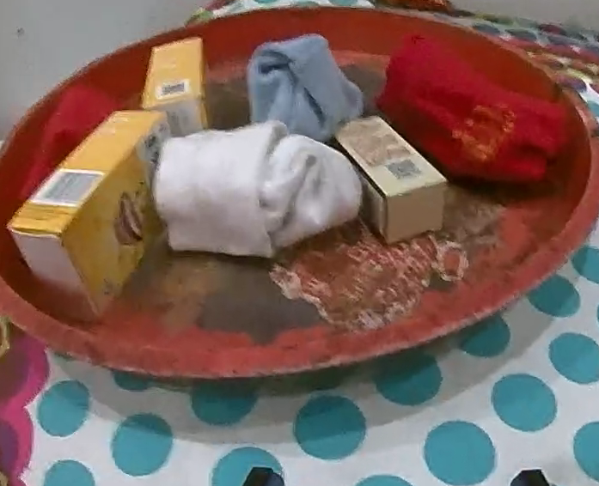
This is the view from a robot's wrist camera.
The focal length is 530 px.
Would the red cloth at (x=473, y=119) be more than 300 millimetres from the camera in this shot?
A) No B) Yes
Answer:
A)
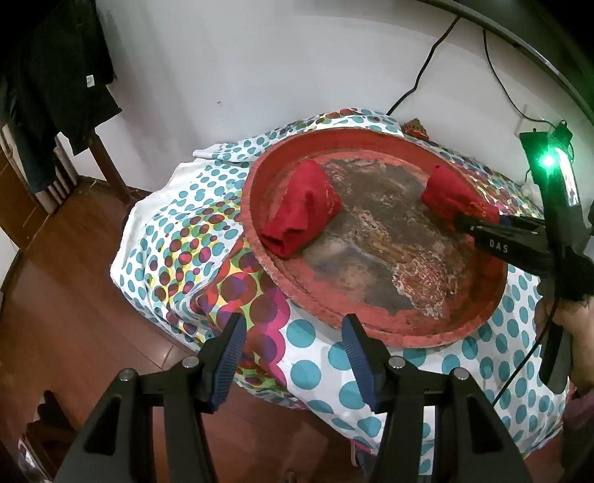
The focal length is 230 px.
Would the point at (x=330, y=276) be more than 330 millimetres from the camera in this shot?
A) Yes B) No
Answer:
B)
